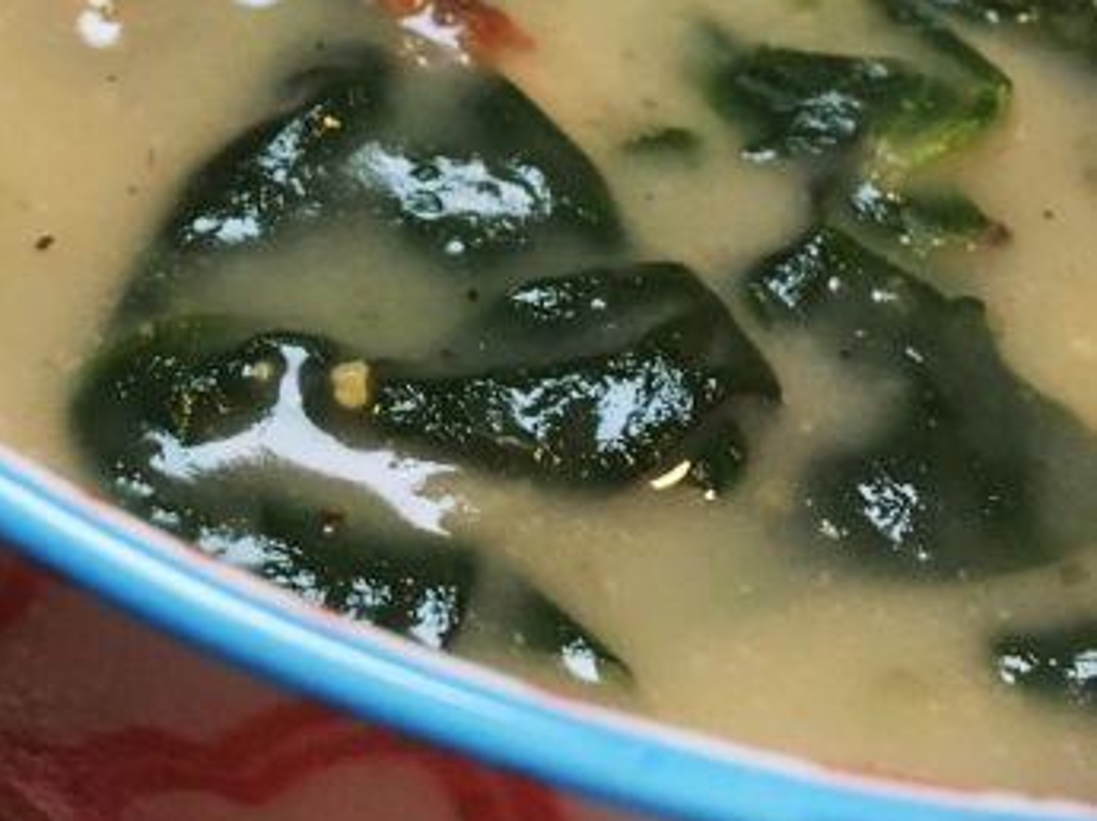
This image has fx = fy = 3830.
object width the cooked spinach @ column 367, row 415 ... 4.0 centimeters
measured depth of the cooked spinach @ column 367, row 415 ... 23.0 centimeters
